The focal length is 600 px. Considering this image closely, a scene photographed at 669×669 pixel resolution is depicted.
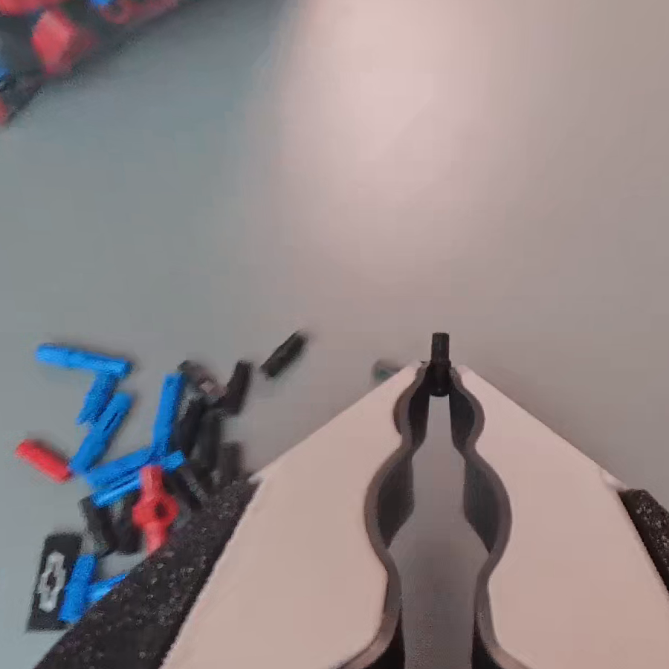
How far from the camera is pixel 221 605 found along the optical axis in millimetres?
75

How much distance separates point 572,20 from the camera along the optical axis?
249 millimetres

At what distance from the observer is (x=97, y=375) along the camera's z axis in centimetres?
18.5

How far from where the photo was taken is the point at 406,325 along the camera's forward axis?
0.19 meters

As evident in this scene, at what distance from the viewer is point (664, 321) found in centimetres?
19.0

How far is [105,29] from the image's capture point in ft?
0.74

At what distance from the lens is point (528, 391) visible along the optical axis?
7.13 inches

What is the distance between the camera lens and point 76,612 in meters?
0.16
